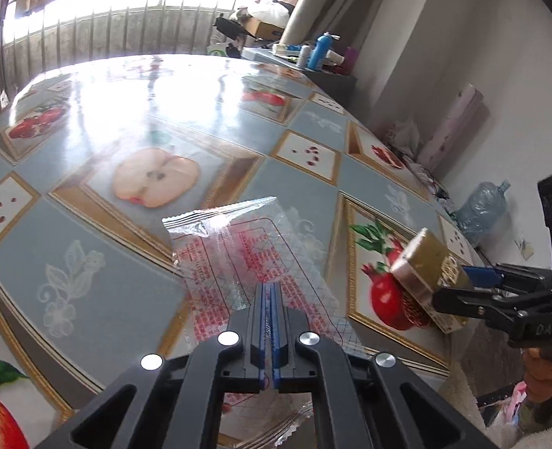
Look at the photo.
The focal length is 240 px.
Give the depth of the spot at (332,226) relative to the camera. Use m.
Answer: It's roughly 0.193 m from the lens.
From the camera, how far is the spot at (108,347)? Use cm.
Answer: 8.9 cm from the camera.
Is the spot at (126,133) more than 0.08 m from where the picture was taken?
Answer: yes
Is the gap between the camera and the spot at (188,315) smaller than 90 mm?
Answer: no
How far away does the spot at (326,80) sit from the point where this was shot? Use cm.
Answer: Depth: 99.6 cm.
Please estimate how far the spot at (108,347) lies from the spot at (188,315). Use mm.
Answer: It comes to 49 mm.
